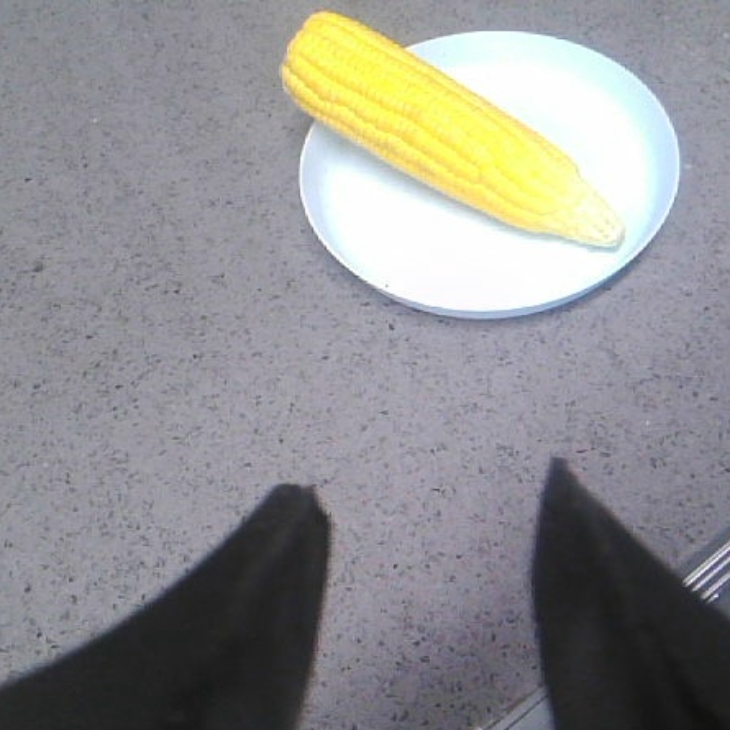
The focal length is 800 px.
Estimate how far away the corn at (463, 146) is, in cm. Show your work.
Real span ≈ 17.9 cm
Edges: (291, 41), (620, 242)
Span in the image = sqrt((620 - 291)^2 + (242 - 41)^2) = 386 px
Distance = focal length * real span / span in the image = 800 * 17.9 / 386 = 37.1 cm
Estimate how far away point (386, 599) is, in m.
0.30
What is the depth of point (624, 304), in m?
0.36
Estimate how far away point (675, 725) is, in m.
0.07
